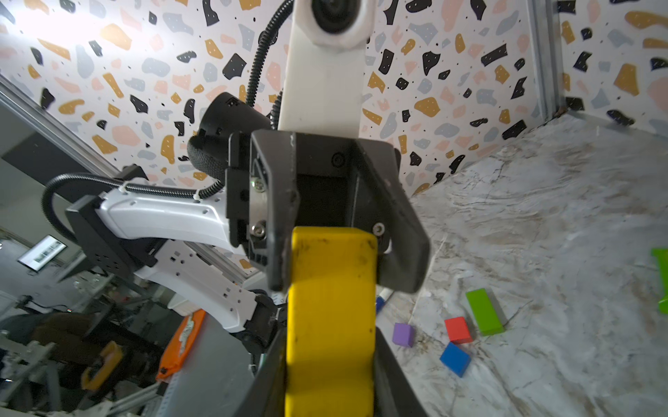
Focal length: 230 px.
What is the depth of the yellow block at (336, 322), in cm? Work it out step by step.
Real size ≈ 2.8 cm
Endpoints: (287, 321), (374, 323)
Size in pixels = √((374 − 287)² + (323 − 321)²) = 87 px
Depth = focal length × real size / size in pixels = 230 × 2.8 / 87 = 7.4 cm
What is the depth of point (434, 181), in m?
0.684
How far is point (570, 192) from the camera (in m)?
0.408
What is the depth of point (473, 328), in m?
0.357
